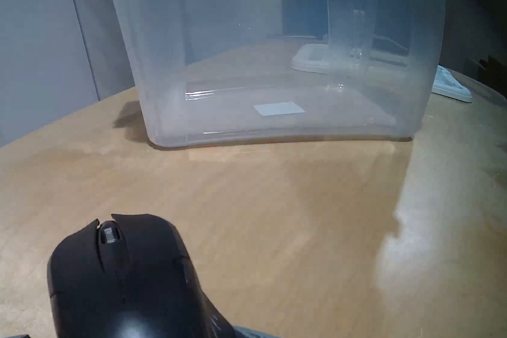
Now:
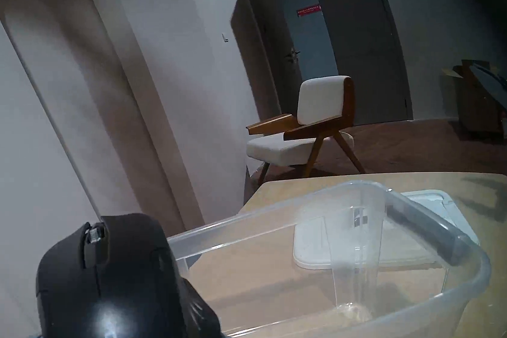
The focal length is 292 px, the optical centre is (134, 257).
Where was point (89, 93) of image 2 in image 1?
out of view
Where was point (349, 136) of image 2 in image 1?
hidden
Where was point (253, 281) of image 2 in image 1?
[246, 72]
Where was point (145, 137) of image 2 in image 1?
hidden
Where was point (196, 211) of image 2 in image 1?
hidden
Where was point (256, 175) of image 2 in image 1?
hidden
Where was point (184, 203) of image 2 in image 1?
hidden
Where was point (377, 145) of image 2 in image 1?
hidden
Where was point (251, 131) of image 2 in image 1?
hidden
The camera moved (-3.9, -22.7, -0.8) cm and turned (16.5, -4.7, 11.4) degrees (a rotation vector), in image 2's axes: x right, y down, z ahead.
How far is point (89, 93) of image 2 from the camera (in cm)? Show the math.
In image 1: out of view, so can't triangulate
Depth by eye ≈ 159.3 cm
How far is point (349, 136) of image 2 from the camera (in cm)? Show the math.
In image 1: hidden, so can't triangulate
Depth by eye ≈ 208.0 cm
